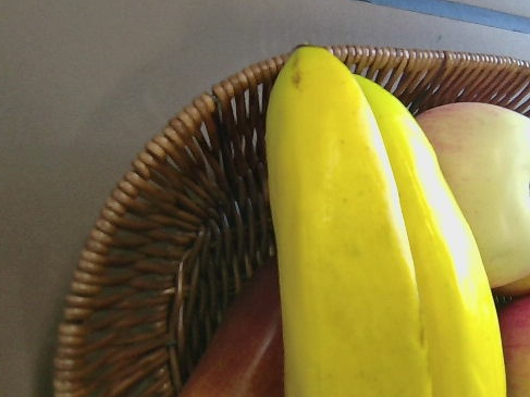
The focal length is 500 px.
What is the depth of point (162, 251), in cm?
19.0
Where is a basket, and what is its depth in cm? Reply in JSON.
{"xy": [182, 233], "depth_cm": 19.8}
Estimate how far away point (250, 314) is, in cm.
18.0
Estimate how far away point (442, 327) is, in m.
0.151
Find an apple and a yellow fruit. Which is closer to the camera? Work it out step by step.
Apple: pixel (504, 165), depth ≈ 19.4 cm
Yellow fruit: pixel (354, 336), depth ≈ 13.2 cm
Depths: 13.2 < 19.4
Closer: yellow fruit
